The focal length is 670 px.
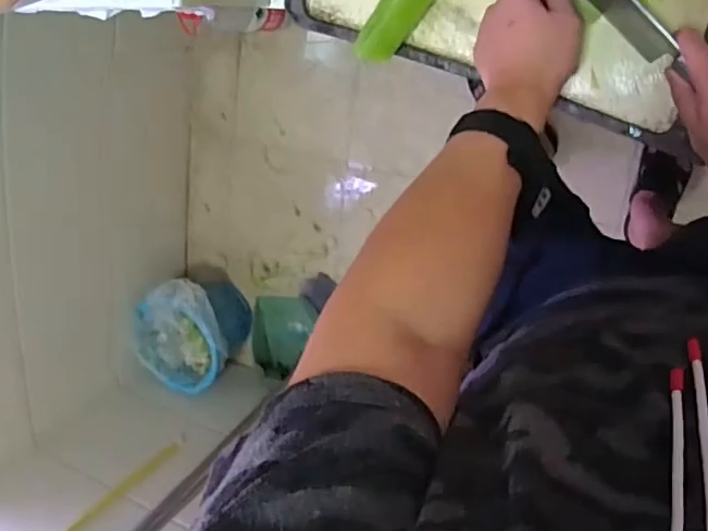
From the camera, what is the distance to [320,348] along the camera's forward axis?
0.340 metres

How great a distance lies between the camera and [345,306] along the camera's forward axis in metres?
0.350

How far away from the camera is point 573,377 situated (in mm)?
341

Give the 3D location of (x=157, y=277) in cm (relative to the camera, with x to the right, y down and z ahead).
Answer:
(-47.1, 2.9, 155.8)

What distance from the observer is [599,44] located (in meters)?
0.511

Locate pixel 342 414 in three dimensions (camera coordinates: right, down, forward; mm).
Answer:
(-5, 66, 293)

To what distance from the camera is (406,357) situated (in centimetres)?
33.0

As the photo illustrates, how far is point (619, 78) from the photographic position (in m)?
0.512

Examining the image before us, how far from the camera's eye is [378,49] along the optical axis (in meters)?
0.559

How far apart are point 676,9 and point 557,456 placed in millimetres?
393

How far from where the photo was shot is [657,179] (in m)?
1.139

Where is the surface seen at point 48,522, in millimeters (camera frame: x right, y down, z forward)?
(-661, 557, 1262)

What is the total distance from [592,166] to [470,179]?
91.9 cm

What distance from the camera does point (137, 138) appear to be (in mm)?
1387
